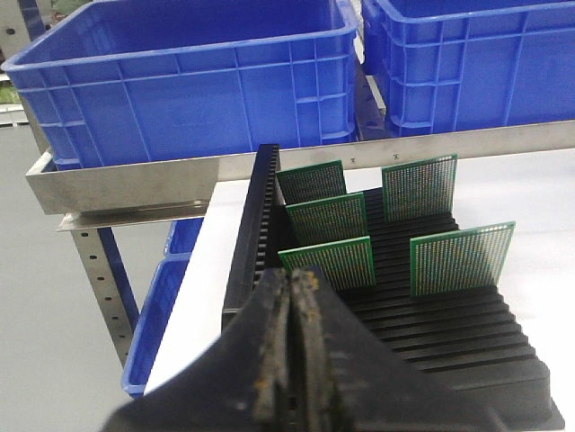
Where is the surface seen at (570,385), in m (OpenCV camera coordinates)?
(0.177, 0.119, 0.278)

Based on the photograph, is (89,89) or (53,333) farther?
(53,333)

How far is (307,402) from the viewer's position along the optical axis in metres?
0.09

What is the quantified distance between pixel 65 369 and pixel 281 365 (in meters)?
1.48

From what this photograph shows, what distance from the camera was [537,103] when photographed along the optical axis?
561 mm

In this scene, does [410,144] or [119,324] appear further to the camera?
[119,324]

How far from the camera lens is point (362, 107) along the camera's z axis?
0.66 m

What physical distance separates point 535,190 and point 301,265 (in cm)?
33.3

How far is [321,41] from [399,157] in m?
0.19

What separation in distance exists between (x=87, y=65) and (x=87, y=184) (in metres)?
0.17

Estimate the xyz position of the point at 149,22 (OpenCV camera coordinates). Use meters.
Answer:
(-0.248, -0.309, 0.793)

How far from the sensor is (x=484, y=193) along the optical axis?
0.50 m

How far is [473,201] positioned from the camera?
1.601 feet

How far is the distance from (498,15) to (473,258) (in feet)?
1.10

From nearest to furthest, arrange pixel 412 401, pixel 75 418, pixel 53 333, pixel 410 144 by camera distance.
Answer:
pixel 412 401
pixel 410 144
pixel 75 418
pixel 53 333

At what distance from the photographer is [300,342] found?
100mm

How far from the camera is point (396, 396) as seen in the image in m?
0.06

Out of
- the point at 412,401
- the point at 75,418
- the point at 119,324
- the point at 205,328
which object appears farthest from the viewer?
the point at 75,418

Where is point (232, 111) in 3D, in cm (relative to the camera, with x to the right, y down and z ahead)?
(-7.1, -10.8, 55.9)

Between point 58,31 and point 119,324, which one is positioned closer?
point 58,31

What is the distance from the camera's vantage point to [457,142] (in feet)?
1.89

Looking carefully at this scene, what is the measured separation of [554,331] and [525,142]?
33.0 centimetres

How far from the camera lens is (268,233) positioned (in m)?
0.30
